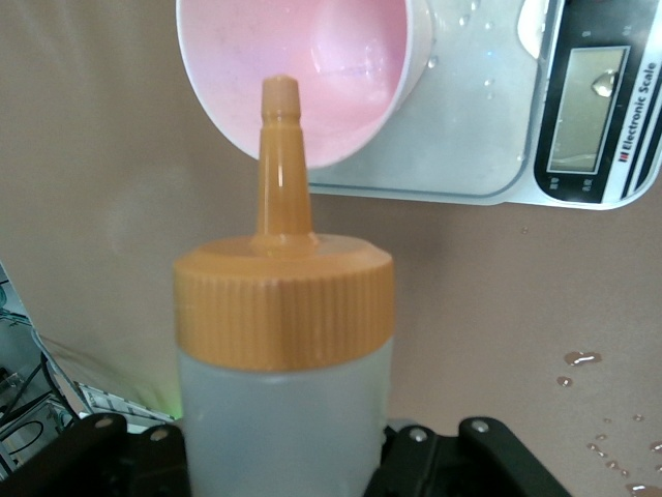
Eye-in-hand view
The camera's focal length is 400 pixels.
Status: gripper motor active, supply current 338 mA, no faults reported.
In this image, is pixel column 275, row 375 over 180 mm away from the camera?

no

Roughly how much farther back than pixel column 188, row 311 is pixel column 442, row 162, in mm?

Measured from the camera, pixel column 442, row 162 sits behind pixel column 188, row 311 by 118 mm.

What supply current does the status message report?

The reported supply current is 338 mA.

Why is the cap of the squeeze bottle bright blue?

The cap is orange, not blue.

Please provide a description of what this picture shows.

A gripper holds a translucent squeeze bottle above a brown surface, near a pinkish container resting on an electronic scale and some scattered droplets of liquid.

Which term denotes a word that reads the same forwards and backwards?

A palindrome.

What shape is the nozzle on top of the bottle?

The nozzle is a narrow, tapering cone with a blunt tip.

